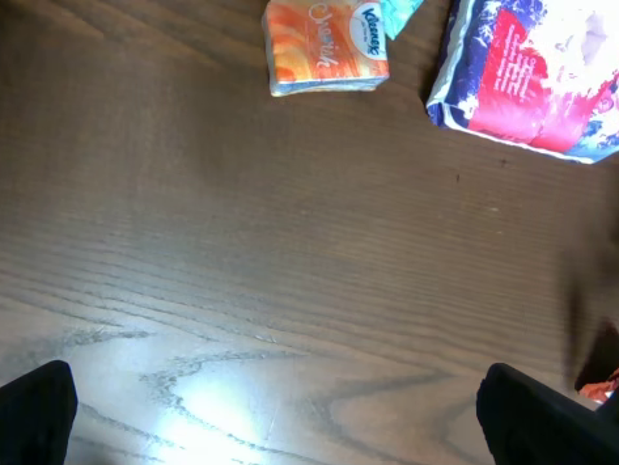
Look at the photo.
<question>Is the orange glossy snack packet near x=325, y=34 less than 10 centimetres from the gripper's fingertips? Answer yes or no.</question>
<answer>No</answer>
